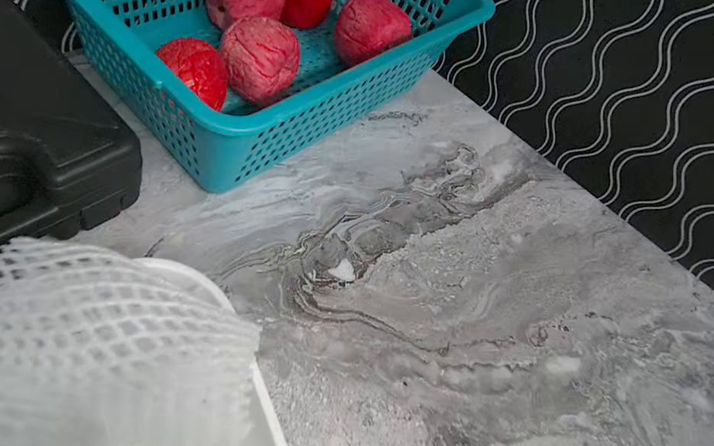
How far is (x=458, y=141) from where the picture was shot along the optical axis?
1.825 feet

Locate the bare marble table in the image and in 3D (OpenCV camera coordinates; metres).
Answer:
[531, 323], at (0.135, 0.075, 0.438)

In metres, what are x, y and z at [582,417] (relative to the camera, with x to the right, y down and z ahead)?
(0.157, 0.131, 0.399)

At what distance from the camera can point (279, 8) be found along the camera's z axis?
0.517 m

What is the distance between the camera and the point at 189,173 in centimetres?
40.5

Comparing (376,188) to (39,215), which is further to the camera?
(376,188)

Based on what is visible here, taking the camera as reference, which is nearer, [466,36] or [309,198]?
[309,198]

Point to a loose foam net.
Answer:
(17, 361)

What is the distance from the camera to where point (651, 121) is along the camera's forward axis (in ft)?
1.862

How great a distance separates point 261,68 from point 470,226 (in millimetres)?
228

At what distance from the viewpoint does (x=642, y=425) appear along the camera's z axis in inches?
16.32

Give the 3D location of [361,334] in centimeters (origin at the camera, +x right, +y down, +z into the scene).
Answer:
(0.1, 7.5, 37.3)

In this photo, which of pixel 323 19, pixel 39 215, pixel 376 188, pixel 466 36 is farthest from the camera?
pixel 466 36

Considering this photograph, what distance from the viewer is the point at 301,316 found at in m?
0.363

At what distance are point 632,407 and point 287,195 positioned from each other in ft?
0.990

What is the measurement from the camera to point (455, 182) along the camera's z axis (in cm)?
51.5

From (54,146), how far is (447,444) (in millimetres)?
309

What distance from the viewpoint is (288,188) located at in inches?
17.09

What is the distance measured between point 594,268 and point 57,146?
456 mm
